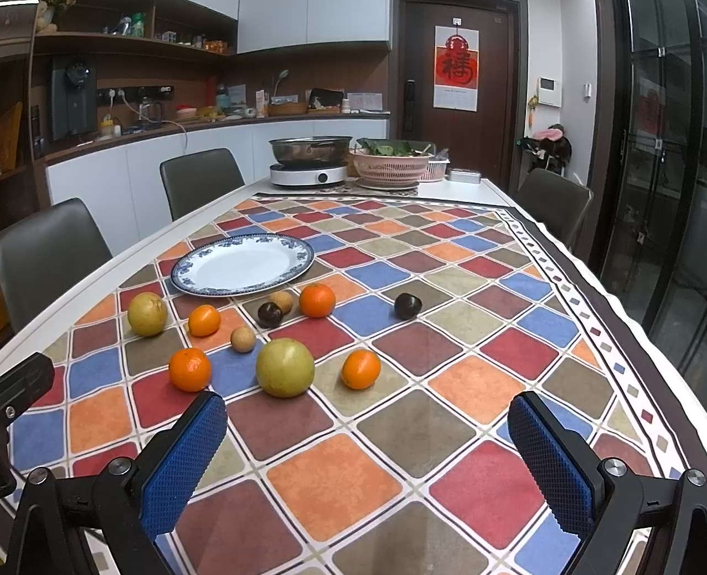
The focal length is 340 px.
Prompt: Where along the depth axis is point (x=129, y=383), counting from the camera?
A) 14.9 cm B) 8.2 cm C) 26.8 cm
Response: C

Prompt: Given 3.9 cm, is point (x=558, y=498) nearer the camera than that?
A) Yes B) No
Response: B

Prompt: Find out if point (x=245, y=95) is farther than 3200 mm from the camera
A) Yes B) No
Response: B

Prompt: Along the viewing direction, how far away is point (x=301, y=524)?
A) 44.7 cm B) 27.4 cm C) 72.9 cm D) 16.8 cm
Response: D

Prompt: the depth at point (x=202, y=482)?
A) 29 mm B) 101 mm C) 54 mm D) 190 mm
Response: D

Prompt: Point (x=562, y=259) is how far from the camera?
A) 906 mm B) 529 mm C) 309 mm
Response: B

